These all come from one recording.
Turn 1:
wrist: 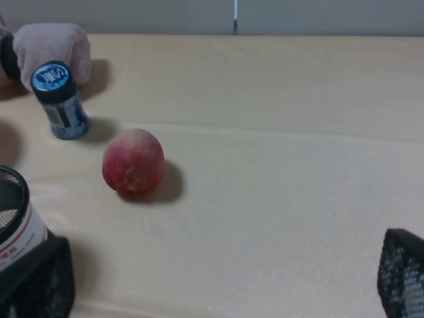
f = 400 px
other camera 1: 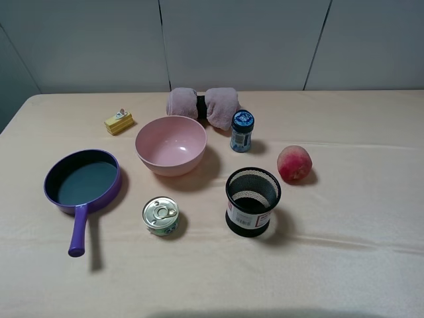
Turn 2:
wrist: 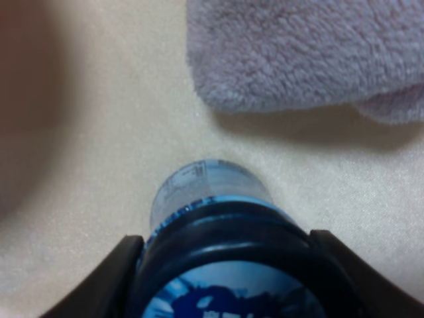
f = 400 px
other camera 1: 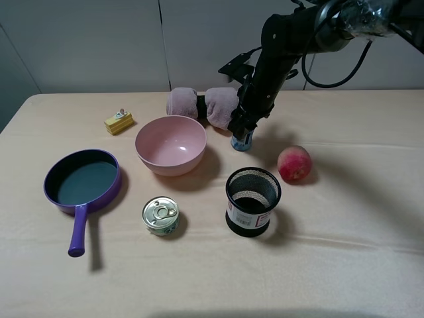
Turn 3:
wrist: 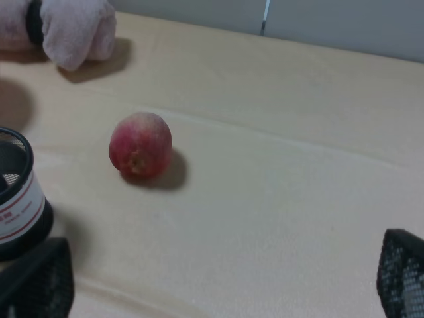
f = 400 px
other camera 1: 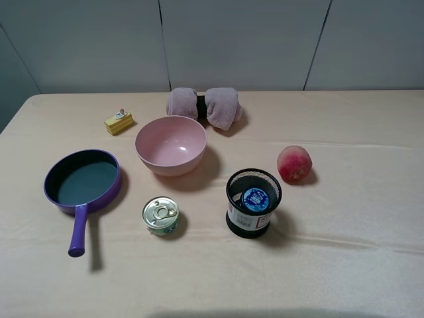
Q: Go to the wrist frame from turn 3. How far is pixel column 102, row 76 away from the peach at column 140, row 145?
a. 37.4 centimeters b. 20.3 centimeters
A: b. 20.3 centimeters
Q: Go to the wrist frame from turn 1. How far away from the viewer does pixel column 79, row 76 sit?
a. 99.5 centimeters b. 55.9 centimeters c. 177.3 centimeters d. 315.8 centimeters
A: b. 55.9 centimeters
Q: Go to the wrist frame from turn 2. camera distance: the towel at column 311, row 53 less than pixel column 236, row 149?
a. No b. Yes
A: b. Yes
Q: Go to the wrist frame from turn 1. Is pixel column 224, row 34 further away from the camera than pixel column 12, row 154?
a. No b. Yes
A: b. Yes
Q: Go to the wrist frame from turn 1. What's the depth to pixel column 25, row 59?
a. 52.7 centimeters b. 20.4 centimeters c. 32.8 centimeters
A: a. 52.7 centimeters
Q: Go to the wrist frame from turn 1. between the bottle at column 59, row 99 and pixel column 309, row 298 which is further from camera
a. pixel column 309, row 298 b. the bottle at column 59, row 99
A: b. the bottle at column 59, row 99
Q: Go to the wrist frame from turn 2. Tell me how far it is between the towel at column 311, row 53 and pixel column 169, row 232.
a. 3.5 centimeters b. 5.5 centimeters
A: b. 5.5 centimeters
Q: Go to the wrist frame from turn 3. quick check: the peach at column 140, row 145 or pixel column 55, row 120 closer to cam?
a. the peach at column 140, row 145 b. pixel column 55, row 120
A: a. the peach at column 140, row 145
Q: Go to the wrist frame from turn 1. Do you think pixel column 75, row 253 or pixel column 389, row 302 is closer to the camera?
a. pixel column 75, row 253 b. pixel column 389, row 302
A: b. pixel column 389, row 302
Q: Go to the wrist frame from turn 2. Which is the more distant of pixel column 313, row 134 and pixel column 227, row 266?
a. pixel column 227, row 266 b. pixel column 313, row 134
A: b. pixel column 313, row 134
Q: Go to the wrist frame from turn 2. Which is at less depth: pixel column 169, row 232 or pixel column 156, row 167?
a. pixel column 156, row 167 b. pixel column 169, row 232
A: b. pixel column 169, row 232
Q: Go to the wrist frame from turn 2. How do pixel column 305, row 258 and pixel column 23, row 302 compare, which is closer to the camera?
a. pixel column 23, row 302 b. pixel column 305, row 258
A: b. pixel column 305, row 258
